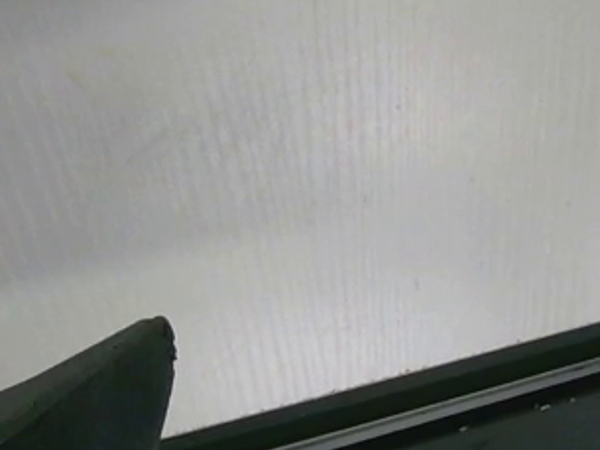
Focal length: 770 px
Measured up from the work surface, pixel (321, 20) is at 0 millimetres.
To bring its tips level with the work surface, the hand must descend 115 millimetres.
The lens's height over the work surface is 230 millimetres.
